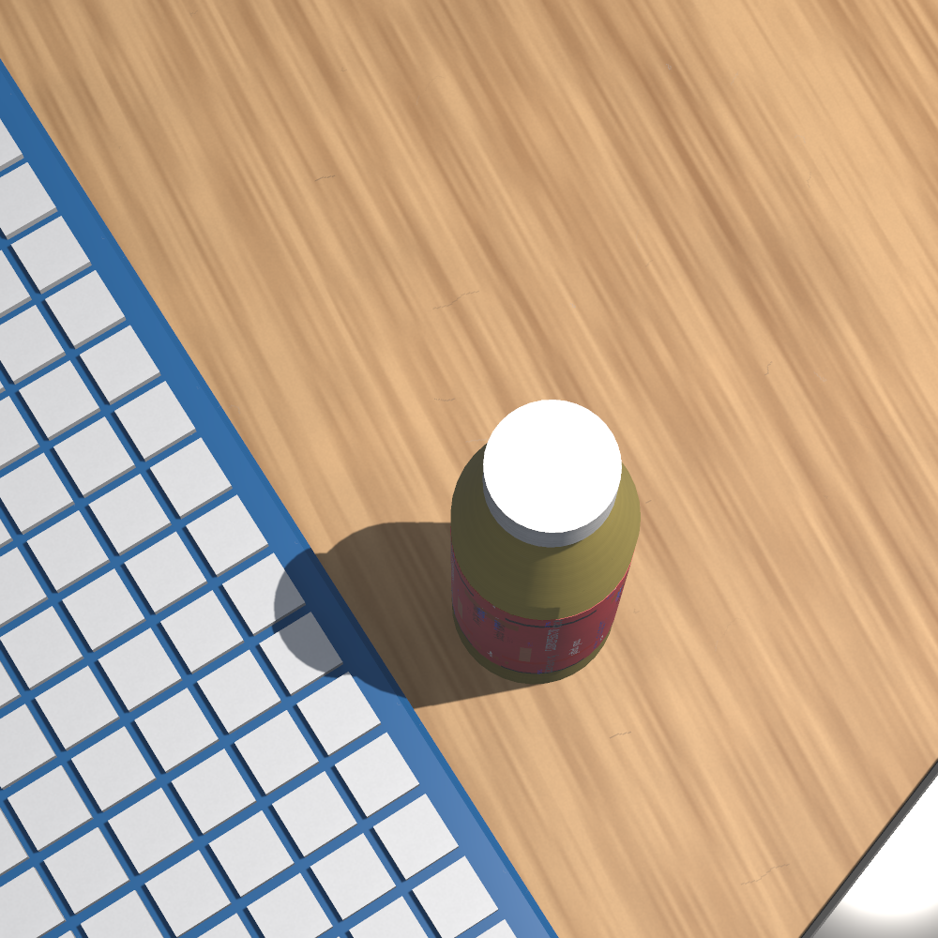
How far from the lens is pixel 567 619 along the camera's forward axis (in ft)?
1.837

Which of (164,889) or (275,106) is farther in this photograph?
(275,106)

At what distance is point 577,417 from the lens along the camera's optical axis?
513 millimetres

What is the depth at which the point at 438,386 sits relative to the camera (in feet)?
2.161

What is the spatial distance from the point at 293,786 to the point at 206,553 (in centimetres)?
6.6

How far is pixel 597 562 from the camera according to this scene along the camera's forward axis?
53.5cm

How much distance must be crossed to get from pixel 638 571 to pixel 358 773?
9.6 centimetres

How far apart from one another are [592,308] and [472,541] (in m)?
0.144

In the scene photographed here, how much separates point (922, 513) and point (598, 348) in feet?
0.330

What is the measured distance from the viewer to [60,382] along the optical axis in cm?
64.1

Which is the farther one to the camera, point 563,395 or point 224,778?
point 563,395

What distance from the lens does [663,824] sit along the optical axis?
0.626 metres

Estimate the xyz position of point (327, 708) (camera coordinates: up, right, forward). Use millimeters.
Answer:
(-63, -37, 617)

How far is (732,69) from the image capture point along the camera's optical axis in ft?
2.249

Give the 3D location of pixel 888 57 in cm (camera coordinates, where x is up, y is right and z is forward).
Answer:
(12.0, 12.2, 68.7)

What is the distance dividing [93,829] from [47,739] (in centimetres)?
2.8

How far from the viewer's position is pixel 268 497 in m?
0.635

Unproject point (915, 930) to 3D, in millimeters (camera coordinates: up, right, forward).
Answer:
(-119, 116, 610)

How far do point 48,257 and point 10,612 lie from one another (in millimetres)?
100

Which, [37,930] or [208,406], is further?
[208,406]

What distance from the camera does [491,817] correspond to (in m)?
0.626
